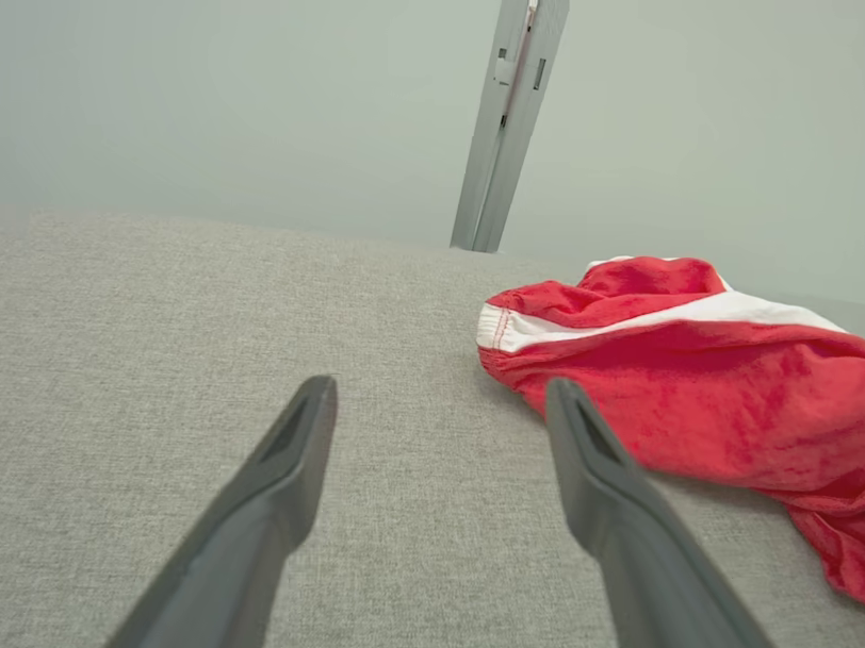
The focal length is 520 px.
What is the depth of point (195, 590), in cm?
6.4
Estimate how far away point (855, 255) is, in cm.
84.9
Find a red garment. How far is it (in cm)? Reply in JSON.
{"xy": [749, 400], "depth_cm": 24.2}
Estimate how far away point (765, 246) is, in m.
0.821
